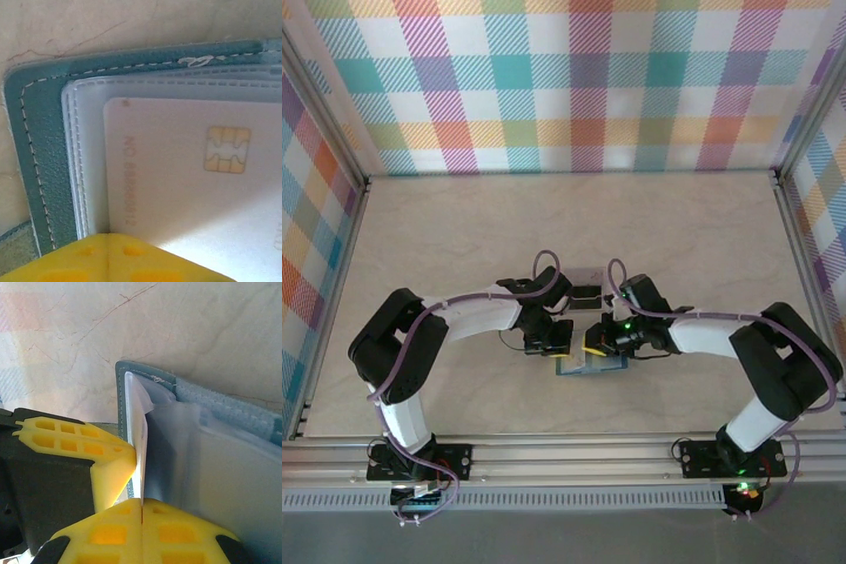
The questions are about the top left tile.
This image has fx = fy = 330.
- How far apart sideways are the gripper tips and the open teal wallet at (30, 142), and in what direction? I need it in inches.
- 0.7 in to the left, approximately.
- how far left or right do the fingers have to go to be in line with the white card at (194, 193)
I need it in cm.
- From here, 2.1 cm to the right.
